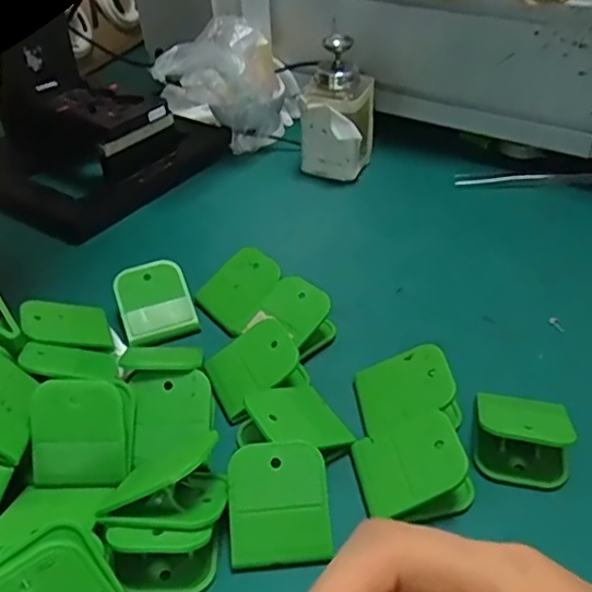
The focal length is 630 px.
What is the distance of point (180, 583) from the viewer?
0.29 metres

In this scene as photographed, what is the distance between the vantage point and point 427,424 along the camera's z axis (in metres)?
0.32

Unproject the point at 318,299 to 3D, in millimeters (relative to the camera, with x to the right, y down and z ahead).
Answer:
(14, 2, 393)

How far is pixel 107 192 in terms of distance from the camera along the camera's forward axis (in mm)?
517

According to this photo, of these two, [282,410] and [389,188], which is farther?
[389,188]

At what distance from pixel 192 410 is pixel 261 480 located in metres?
0.06

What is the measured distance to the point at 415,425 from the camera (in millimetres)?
323

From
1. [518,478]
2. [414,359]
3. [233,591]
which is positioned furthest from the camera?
[414,359]

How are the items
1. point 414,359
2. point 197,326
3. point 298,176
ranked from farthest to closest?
point 298,176 → point 197,326 → point 414,359

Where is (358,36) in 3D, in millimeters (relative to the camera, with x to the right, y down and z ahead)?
(57, -236, 569)

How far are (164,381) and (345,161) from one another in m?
0.28

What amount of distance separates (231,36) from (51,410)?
1.175ft

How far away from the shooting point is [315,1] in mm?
574

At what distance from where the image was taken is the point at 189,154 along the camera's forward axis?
0.59 m

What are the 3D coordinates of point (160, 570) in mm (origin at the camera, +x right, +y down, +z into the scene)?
(-63, 128, 291)

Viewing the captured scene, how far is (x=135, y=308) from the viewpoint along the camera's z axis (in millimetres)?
411

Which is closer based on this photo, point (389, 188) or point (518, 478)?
point (518, 478)

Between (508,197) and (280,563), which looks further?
(508,197)

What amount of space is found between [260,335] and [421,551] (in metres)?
0.21

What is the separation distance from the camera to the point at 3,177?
532 mm

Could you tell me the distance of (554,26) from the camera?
46.7 cm

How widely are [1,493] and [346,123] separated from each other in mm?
370

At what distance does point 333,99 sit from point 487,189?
0.15 m
